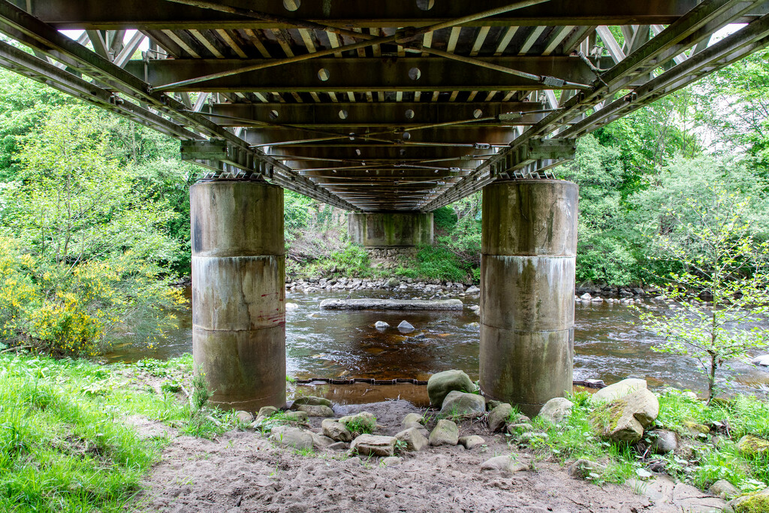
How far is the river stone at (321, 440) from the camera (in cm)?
609.8
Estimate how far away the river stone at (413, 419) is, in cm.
743.8
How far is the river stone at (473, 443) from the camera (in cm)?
621.5
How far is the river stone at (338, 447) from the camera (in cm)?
601.6
